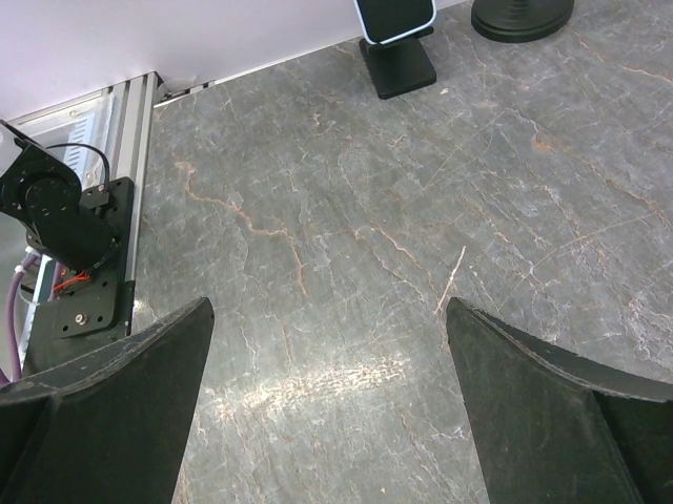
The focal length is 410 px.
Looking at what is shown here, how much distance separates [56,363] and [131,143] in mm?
297

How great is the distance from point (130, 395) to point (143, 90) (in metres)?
0.63

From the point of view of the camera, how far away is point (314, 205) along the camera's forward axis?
0.43 meters

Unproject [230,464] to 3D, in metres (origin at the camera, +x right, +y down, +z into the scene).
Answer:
(-0.082, 0.168, 0.324)

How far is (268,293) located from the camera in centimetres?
39.1

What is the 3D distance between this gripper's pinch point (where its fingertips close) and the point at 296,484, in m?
0.22

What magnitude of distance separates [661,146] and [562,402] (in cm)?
40.5

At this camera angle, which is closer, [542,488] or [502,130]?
[542,488]

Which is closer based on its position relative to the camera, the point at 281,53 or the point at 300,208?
the point at 300,208

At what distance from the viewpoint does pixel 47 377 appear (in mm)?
83

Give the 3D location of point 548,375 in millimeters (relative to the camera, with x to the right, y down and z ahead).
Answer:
(42, 24, 81)

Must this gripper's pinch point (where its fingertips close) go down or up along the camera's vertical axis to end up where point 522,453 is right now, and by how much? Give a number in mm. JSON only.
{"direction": "down", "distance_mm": 24}

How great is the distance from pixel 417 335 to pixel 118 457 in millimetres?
280

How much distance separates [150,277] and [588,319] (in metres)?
0.41

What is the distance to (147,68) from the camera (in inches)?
24.36

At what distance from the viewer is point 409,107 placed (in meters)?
0.46

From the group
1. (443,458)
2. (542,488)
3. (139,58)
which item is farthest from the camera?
(139,58)

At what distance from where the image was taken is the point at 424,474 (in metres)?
0.29

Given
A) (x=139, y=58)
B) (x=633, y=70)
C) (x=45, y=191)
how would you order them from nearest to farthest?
(x=45, y=191) → (x=633, y=70) → (x=139, y=58)

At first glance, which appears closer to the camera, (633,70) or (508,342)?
(508,342)

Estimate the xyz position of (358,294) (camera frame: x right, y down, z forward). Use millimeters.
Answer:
(21, 37, 368)

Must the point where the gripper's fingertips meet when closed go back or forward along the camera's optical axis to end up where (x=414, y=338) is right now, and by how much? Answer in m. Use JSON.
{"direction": "forward", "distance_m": 0.189}

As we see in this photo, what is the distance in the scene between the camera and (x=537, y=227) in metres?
0.36

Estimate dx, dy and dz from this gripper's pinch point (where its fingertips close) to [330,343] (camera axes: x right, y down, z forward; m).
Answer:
(-0.001, 0.057, 0.204)

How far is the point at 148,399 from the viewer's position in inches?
3.87

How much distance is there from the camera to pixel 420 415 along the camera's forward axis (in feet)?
1.01

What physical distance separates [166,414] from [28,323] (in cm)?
43.9
